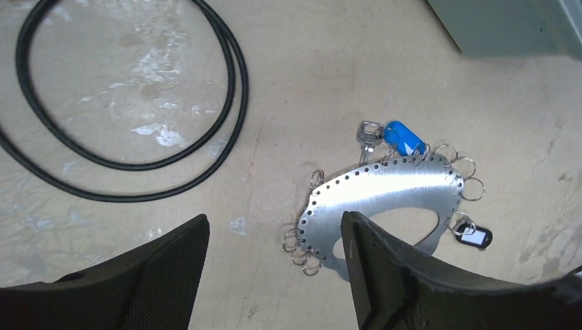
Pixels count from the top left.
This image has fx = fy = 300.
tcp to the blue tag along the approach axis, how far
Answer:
~11.7 cm.
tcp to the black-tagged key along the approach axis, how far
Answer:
~6.9 cm.
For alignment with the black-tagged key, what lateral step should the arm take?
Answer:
Right: 20.4 cm.
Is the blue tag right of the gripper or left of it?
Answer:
Right.
